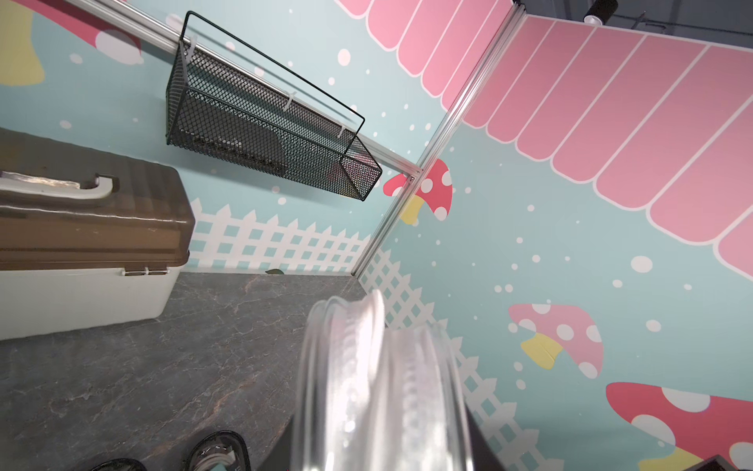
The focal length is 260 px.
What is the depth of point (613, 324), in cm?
54.0
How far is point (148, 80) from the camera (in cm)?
42.9
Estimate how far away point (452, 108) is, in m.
0.846
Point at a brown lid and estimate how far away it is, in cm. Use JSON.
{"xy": [95, 210], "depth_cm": 34.0}
